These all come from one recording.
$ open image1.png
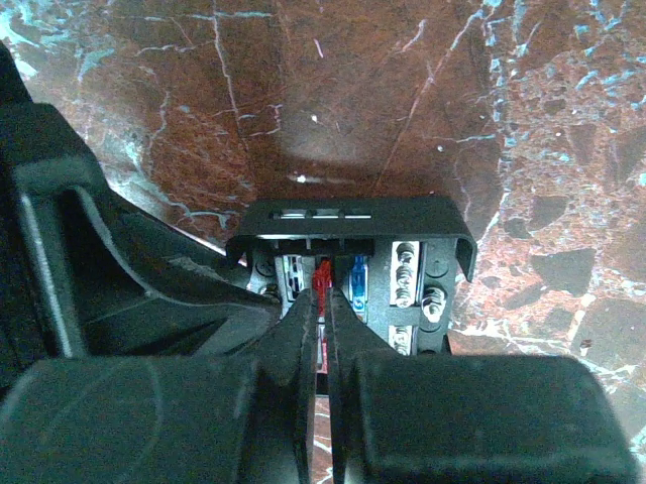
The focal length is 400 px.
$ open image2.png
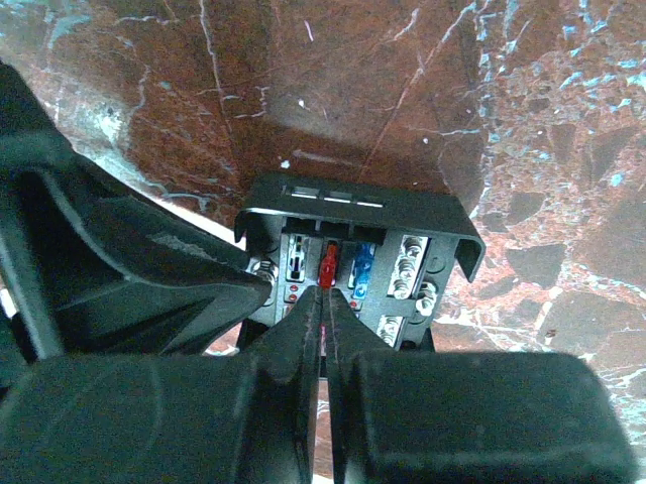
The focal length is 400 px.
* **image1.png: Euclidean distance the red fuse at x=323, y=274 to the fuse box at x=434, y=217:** 45 millimeters
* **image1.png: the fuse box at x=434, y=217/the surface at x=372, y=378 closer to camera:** The surface at x=372, y=378
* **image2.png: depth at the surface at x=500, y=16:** 127 millimeters
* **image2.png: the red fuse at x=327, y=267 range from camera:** 149 millimeters
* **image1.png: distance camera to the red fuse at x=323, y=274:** 148 millimeters
